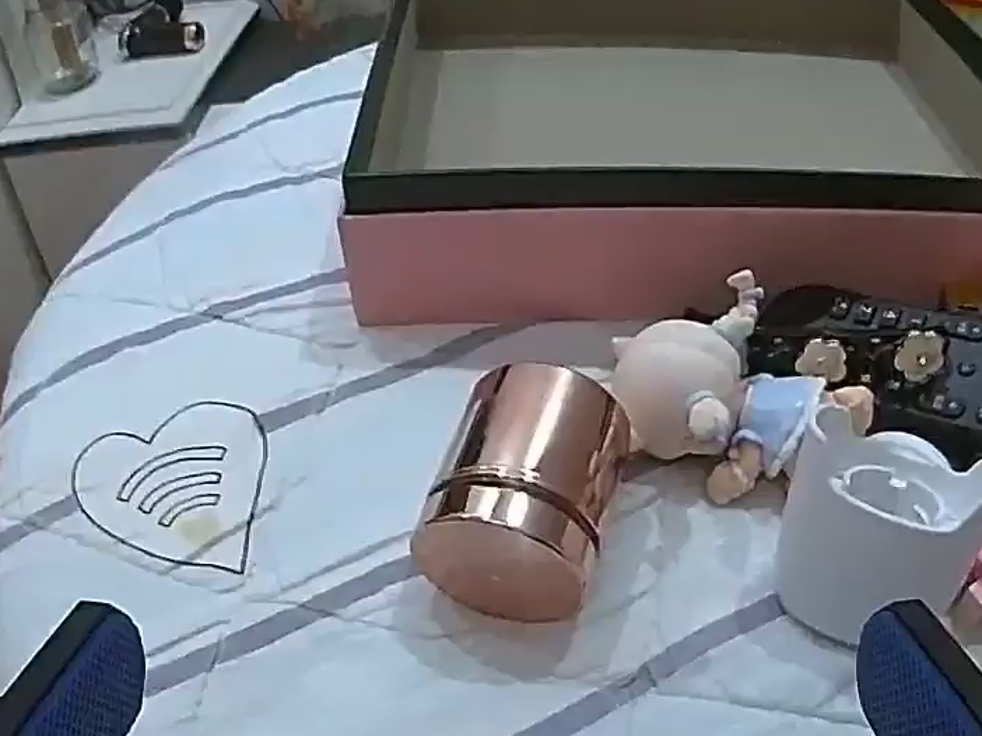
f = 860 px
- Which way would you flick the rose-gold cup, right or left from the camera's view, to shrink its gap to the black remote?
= right
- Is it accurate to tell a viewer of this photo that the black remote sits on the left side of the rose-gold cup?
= no
